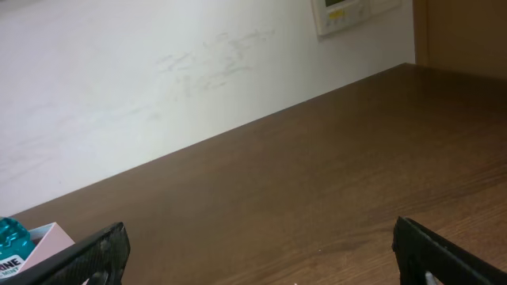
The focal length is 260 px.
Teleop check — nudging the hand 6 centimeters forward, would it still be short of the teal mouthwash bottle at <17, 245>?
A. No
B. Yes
B.

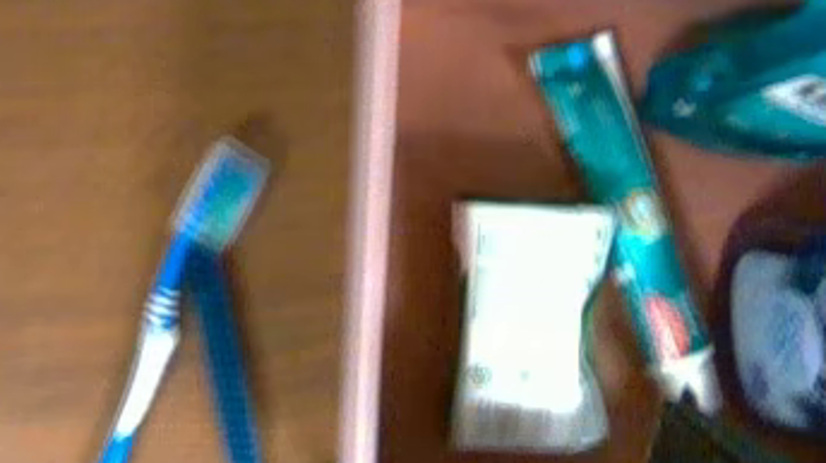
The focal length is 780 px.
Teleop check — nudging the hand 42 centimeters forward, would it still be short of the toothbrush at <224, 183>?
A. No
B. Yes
A.

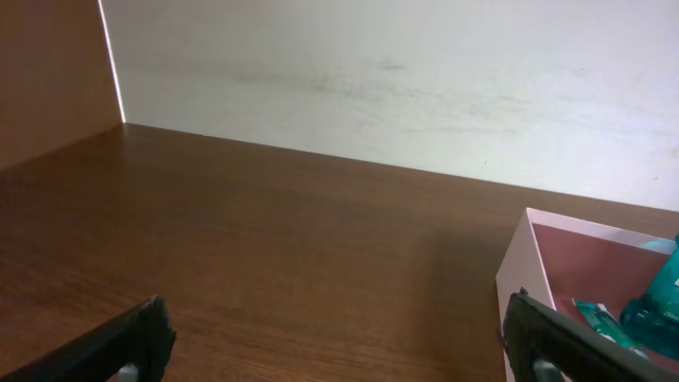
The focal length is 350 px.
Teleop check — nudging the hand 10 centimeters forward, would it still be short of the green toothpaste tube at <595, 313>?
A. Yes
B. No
A.

